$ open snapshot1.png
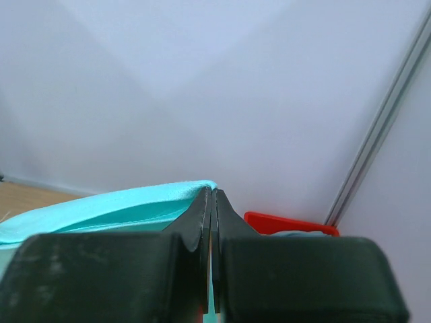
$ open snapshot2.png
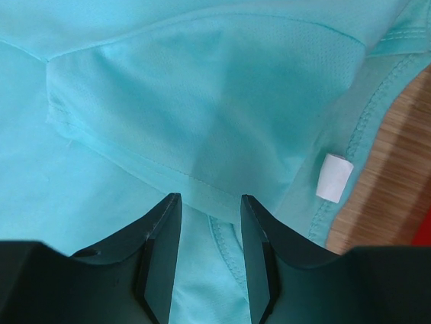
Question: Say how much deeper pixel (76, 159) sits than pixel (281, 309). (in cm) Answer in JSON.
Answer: {"value_cm": 14.3}

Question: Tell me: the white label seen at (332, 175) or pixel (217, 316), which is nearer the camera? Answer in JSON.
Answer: {"value": "white label seen at (332, 175)"}

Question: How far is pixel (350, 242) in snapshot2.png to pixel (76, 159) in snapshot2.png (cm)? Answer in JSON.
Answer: {"value_cm": 19.2}

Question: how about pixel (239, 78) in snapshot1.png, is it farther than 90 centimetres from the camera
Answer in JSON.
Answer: {"value": false}

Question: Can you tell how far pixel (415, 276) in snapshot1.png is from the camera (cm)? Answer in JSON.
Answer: {"value_cm": 46.3}

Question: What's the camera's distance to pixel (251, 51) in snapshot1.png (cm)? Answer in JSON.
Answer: {"value_cm": 60.3}

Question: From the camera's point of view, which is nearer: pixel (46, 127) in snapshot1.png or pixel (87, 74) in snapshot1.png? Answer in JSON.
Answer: {"value": "pixel (87, 74) in snapshot1.png"}

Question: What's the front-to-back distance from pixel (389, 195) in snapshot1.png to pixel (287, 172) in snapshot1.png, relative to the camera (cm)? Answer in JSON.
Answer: {"value_cm": 18.1}

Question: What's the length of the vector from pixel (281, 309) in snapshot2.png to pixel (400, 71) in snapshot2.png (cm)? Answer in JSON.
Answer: {"value_cm": 15.8}

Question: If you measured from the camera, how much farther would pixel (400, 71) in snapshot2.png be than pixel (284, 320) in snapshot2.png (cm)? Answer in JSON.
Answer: {"value_cm": 9.7}

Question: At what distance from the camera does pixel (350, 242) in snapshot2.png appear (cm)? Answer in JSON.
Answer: {"value_cm": 19.4}

